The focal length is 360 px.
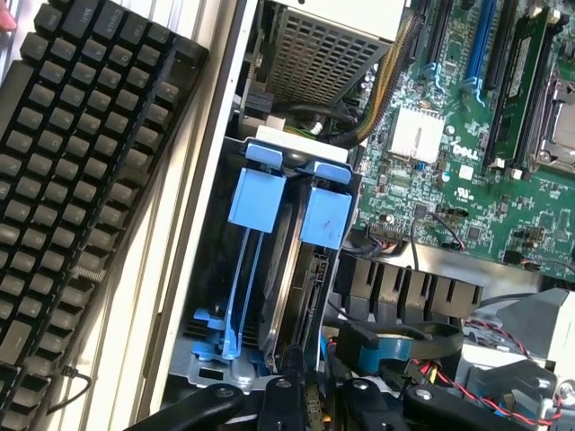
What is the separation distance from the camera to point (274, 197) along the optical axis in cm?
16.5

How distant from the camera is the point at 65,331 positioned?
0.28m

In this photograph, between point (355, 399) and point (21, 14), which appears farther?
point (21, 14)

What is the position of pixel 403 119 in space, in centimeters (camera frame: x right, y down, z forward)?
(10.3, -8.8, 31.1)

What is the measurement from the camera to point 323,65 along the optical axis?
20.0cm

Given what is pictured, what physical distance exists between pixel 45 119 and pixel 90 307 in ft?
0.50

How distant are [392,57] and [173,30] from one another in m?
0.20

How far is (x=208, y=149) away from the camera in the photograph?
147 mm

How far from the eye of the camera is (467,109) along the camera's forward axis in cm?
33.0

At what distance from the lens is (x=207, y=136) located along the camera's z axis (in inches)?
5.82

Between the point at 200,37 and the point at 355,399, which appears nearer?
the point at 355,399

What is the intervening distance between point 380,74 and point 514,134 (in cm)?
15.8

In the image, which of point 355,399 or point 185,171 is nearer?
point 355,399

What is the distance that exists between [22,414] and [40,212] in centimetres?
15.8

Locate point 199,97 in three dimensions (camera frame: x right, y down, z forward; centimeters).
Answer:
(-7.5, -10.5, 30.3)

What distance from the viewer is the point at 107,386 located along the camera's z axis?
31.2 centimetres

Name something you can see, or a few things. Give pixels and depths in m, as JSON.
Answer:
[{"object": "keyboard", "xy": [81, 180], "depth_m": 0.271}, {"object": "disk", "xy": [284, 278], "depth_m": 0.175}, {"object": "drive cage", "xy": [206, 296], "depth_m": 0.209}]

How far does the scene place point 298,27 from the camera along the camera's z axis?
6.59 inches
